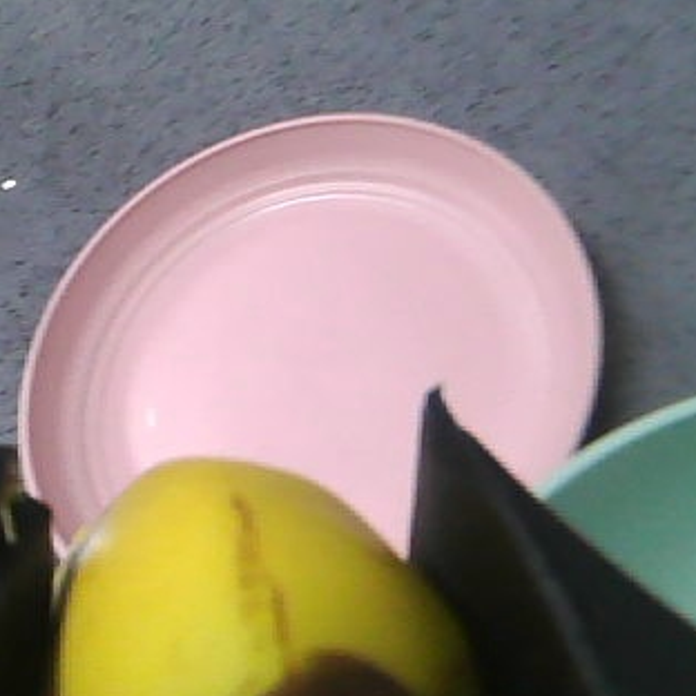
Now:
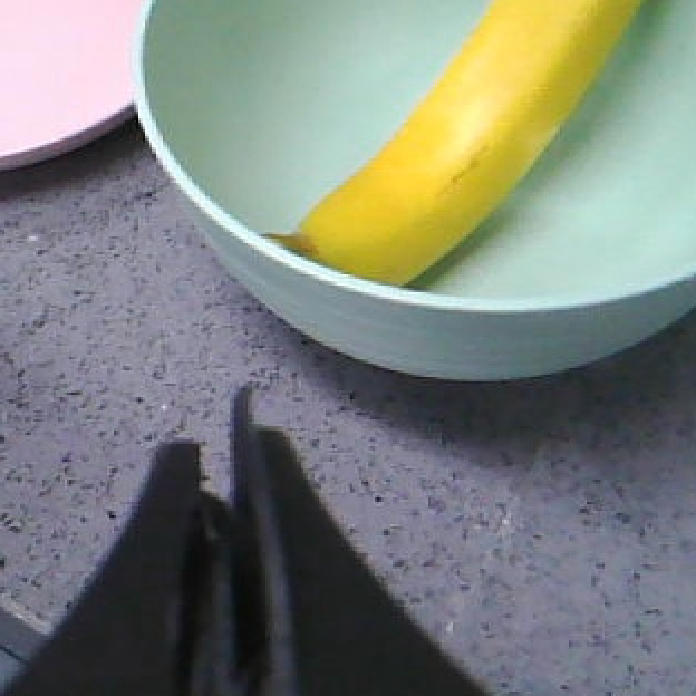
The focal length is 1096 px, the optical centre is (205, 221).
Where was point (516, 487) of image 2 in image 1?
out of view
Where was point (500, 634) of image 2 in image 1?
out of view
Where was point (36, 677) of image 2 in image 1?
on the gripper
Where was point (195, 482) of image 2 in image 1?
on the gripper
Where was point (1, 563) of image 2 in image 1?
out of view
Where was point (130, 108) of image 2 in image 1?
hidden
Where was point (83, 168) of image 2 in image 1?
hidden
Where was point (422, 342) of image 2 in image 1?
out of view
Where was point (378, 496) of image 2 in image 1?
out of view
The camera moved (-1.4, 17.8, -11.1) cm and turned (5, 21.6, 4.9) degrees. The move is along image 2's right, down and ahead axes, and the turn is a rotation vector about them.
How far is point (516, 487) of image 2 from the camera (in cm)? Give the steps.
Match in image 1: out of view, so can't triangulate
Depth by eye ≈ 32.9 cm
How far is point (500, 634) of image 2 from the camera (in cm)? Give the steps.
Match in image 1: out of view, so can't triangulate
Depth by eye ≈ 30.3 cm
